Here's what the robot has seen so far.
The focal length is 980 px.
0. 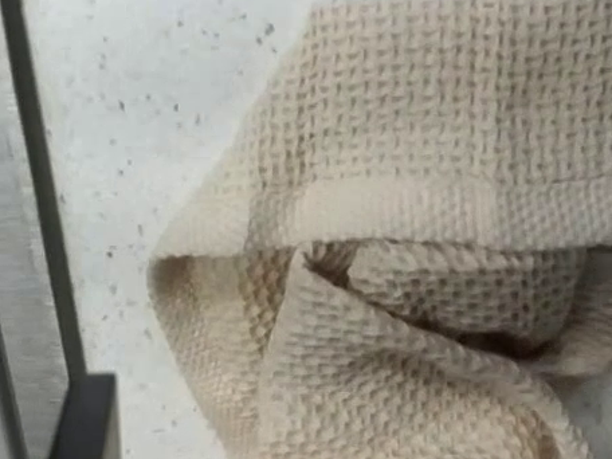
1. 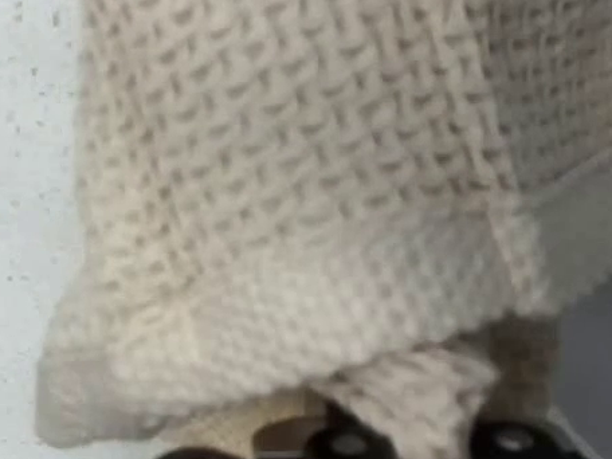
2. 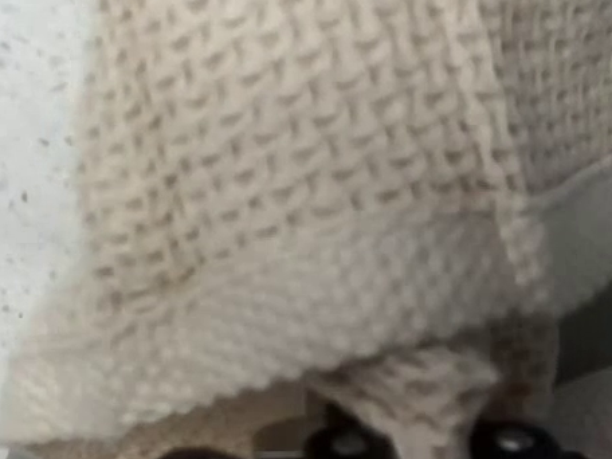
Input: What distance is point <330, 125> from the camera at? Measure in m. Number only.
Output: 0.132
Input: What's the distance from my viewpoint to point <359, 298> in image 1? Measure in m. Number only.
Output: 0.132
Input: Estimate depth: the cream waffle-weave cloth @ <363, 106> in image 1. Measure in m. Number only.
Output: 0.133
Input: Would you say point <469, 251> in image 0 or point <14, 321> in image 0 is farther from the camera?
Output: point <14, 321> in image 0
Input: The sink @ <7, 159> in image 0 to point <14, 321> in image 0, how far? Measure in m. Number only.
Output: 0.061
